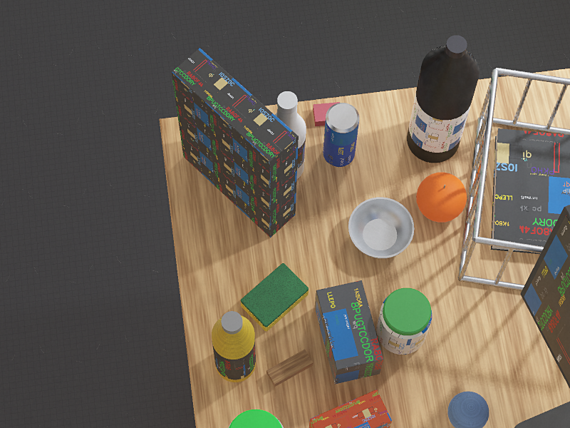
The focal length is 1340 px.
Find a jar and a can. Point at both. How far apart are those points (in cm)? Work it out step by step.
Jar: pixel (404, 321), depth ≈ 199.6 cm
Can: pixel (340, 134), depth ≈ 209.4 cm
Gap in the image plane ≈ 29.8 cm
Depth gap = 209.4 - 199.6 = 9.8 cm
Distance = sqrt(gap in the image plane^2 + depth gap^2) = sqrt(29.8^2 + 9.8^2) = 31.4 cm
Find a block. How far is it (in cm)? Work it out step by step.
Location: (289, 367)
Opposite edges: (270, 378), (309, 356)
Size in pixels = sqrt((309 - 270)^2 + (378 - 356)^2) = 45 px
True size ≈ 6.9 cm
Distance from the camera = focal length * true size / size in pixels = 1340 * 6.9 / 45 = 205.5 cm
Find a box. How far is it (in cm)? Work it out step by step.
Location: (348, 332)
Opposite edges: (336, 286), (360, 377)
Size in pixels = sqrt((360 - 336)^2 + (377 - 286)^2) = 94 px
True size ≈ 14.4 cm
Distance from the camera = focal length * true size / size in pixels = 1340 * 14.4 / 94 = 205.3 cm
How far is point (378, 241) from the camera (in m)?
2.15
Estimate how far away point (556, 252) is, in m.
1.77
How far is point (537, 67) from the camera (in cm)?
313.1
